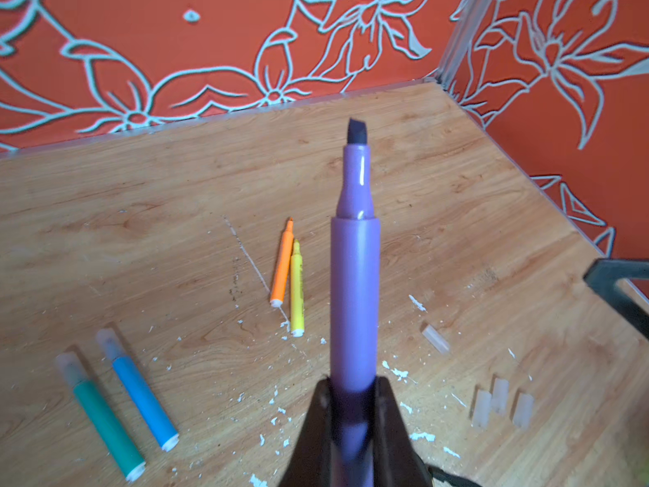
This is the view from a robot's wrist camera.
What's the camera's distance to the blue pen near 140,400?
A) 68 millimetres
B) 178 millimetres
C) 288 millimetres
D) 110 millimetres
C) 288 millimetres
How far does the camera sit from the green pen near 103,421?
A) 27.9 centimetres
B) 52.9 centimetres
A) 27.9 centimetres
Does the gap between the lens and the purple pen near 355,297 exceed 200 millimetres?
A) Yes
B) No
B) No
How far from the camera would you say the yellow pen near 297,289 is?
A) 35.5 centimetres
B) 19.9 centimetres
A) 35.5 centimetres
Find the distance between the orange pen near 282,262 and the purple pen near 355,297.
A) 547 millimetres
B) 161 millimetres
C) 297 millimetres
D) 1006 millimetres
C) 297 millimetres
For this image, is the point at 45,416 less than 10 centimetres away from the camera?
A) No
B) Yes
A) No
